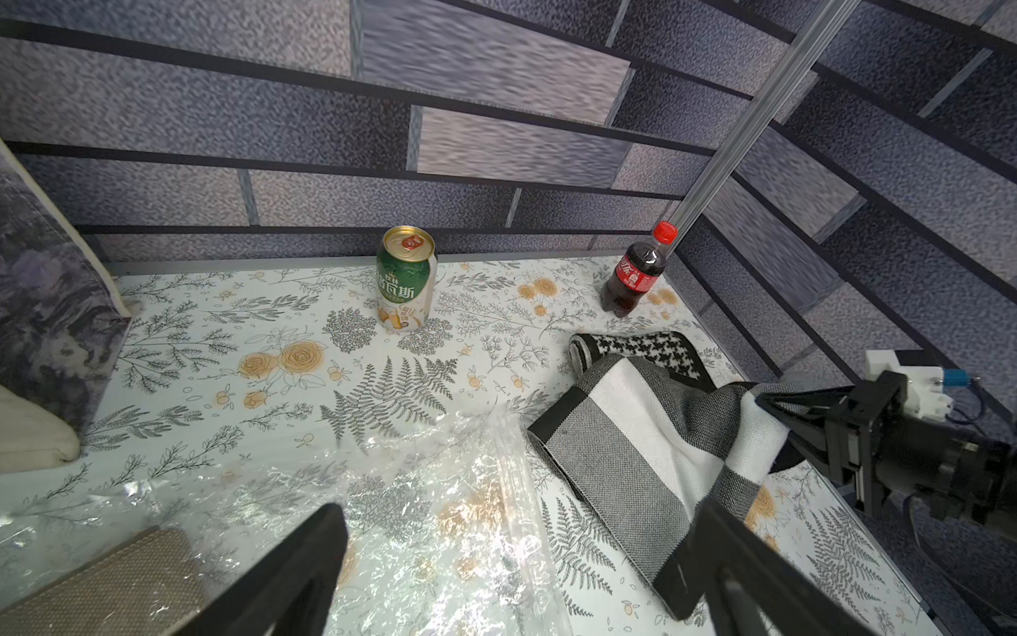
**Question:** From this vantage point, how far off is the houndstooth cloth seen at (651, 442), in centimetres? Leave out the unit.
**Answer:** 40.3

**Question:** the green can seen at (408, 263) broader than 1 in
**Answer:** yes

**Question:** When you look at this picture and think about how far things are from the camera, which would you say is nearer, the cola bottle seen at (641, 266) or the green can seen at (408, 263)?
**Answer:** green can

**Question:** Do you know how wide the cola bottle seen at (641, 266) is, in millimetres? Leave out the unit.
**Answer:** 59

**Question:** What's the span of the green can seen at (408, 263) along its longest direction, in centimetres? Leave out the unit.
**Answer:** 11.7

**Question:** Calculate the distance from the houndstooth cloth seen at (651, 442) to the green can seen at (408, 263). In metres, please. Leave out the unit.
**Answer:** 0.325

